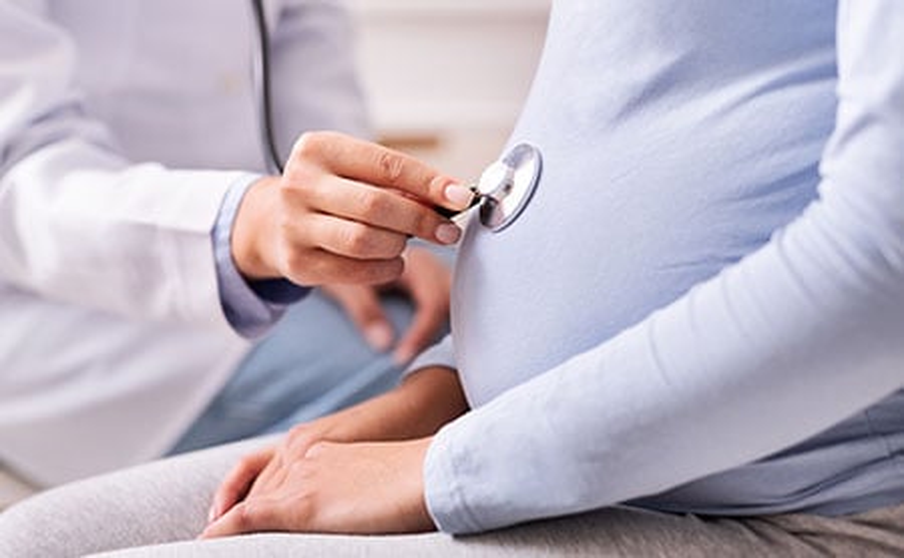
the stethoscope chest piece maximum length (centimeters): 4.5
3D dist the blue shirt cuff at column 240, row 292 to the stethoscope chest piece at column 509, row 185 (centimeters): 26.6
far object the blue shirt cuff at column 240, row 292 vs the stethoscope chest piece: blue shirt cuff
